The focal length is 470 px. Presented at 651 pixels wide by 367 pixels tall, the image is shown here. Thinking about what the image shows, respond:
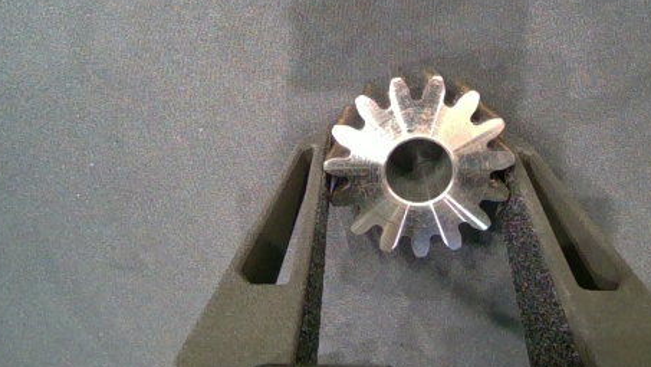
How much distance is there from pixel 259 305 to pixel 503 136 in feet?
0.253

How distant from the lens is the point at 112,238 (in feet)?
0.502

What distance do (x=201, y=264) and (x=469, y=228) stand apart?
0.083 metres

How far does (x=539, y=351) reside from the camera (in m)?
0.084

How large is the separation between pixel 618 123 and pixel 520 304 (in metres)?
0.062

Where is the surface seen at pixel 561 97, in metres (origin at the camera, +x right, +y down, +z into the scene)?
(0.063, -0.023, 0.118)

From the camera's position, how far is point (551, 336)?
7.8cm

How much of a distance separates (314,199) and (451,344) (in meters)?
0.082

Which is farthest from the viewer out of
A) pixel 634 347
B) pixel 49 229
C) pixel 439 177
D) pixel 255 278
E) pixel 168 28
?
pixel 49 229

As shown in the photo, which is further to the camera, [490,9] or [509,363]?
[509,363]

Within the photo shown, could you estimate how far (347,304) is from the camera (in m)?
0.149

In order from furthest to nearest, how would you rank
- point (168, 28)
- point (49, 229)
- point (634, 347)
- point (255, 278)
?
point (49, 229), point (168, 28), point (255, 278), point (634, 347)

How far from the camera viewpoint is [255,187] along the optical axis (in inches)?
5.51

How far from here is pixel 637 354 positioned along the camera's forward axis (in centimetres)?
6.4

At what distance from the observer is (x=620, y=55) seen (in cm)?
11.3

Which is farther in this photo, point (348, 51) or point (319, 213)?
point (348, 51)

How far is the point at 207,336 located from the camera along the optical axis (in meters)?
0.071

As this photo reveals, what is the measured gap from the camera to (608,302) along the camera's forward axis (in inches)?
2.80

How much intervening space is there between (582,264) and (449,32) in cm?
6.6

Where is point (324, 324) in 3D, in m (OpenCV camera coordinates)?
(0.000, 0.045, 0.152)

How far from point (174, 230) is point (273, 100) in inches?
2.06

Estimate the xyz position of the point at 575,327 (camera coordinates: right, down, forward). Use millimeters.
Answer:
(38, 22, 69)
